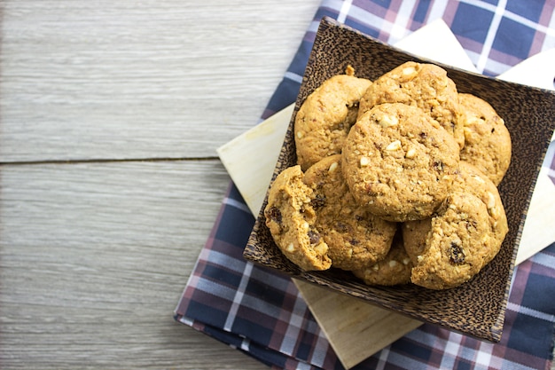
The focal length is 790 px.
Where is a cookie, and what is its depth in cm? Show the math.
Location: (457, 232)
Endpoints: (422, 286), (491, 182)
Size in the image = √((491 - 422)² + (286 - 182)²) = 125 px
Actual size ≈ 6.2 cm
Distance from the camera = focal length × actual size / size in the image = 790 × 6.2 / 125 = 39.2 cm
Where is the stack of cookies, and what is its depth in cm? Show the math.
Location: (394, 179)
Endpoints: (266, 206), (509, 158)
Size in the image = √((509 - 266)² + (206 - 158)²) = 248 px
Actual size ≈ 12.5 cm
Distance from the camera = focal length × actual size / size in the image = 790 × 12.5 / 248 = 39.8 cm
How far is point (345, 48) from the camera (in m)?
0.442
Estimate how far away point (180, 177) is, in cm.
52.7
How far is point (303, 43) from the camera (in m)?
0.519
